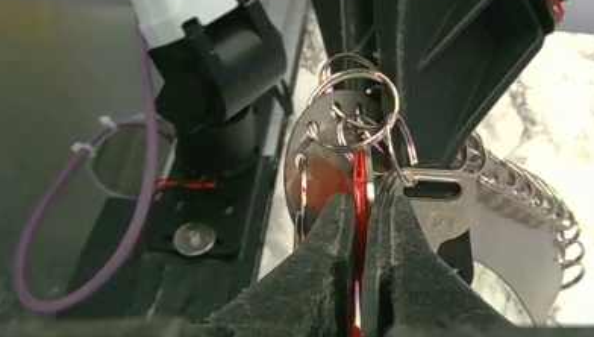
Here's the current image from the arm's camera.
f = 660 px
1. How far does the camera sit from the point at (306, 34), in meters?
0.706 m
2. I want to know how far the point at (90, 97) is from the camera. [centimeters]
63.1 cm
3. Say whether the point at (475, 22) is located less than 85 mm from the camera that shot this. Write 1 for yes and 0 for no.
0
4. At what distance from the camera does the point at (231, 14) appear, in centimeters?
46.8 cm
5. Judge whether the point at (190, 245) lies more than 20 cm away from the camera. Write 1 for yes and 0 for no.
1
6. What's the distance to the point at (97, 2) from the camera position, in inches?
29.1 in
